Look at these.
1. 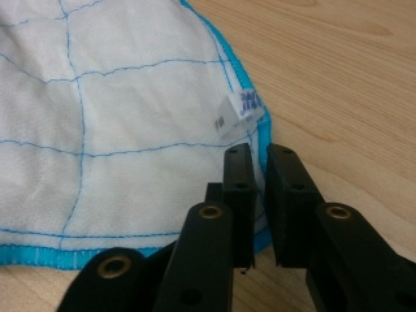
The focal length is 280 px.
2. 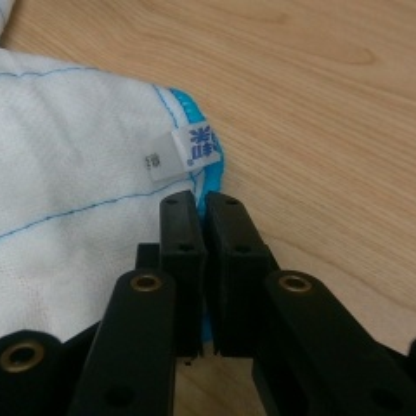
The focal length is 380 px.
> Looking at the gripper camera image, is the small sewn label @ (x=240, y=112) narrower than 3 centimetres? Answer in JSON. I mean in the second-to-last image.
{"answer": true}
